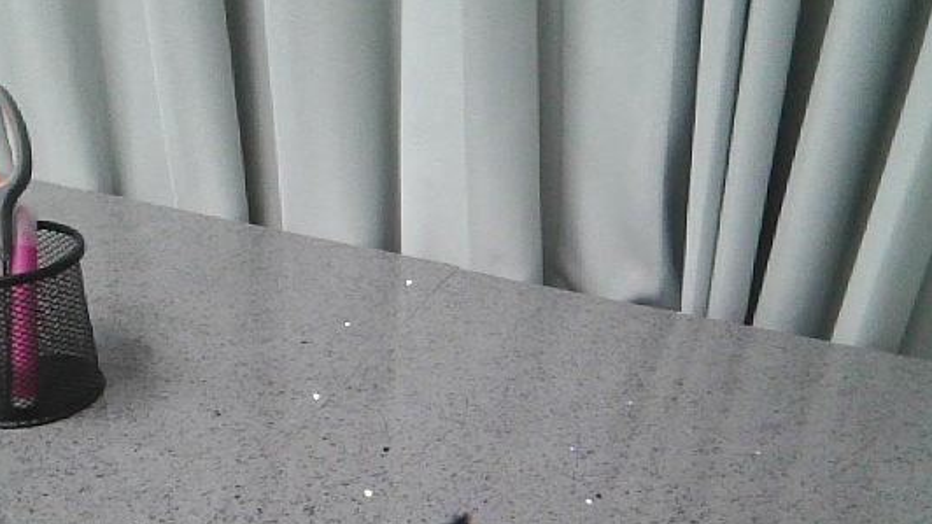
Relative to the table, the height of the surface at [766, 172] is 110 millimeters.
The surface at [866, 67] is 187 millimeters above the table.
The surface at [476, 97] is 142 millimeters above the table.
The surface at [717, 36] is 198 millimeters above the table.
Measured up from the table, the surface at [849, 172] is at 116 millimeters.
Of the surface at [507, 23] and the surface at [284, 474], the surface at [284, 474] is lower.
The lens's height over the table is 295 millimeters.
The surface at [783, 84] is 170 millimeters above the table.
